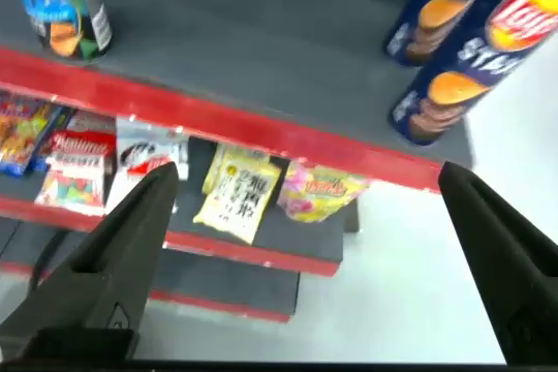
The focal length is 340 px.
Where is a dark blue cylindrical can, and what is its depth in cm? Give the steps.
Position in the image: (462, 78)
Endpoints: (454, 30), (501, 80)
Apparent size = sqrt((501 - 454)^2 + (80 - 30)^2) = 69 px
Real size ≈ 6.1 cm
Depth = focal length * real size / apparent size = 340 * 6.1 / 69 = 30.1 cm
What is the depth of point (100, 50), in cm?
33.2
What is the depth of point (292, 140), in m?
0.373
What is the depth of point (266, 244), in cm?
74.4
